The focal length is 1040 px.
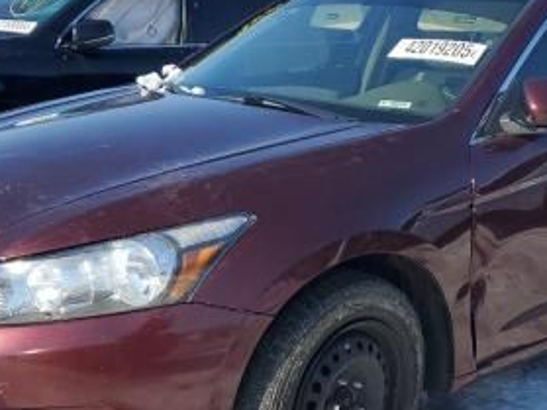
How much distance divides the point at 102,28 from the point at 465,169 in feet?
10.2

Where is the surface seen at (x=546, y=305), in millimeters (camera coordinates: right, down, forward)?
(921, 338, 3456)

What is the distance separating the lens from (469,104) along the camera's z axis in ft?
10.8

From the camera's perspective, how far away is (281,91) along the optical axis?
367cm

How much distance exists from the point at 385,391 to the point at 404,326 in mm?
208

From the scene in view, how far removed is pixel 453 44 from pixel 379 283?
1039 millimetres

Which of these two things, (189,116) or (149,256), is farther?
(189,116)

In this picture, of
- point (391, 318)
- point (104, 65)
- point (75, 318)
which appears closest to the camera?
point (75, 318)

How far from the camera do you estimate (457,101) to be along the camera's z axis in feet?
10.8

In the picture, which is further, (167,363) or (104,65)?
(104,65)

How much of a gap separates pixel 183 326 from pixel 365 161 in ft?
2.55

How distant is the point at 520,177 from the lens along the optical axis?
3.30 meters

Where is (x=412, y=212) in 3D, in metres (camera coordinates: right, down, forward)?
(0.40, 0.02, 2.99)

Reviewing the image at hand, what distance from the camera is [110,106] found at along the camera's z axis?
12.3ft

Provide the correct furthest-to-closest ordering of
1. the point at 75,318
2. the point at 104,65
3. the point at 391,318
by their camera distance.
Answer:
the point at 104,65 → the point at 391,318 → the point at 75,318

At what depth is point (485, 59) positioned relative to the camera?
342cm

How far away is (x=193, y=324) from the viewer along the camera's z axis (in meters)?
2.56

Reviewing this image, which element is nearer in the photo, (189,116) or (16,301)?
(16,301)

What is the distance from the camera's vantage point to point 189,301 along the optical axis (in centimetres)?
256

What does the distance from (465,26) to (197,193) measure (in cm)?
141

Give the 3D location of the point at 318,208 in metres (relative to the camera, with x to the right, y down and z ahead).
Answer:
(0.12, 0.01, 2.80)

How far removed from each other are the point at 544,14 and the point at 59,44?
3.18m

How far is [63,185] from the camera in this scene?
280 centimetres
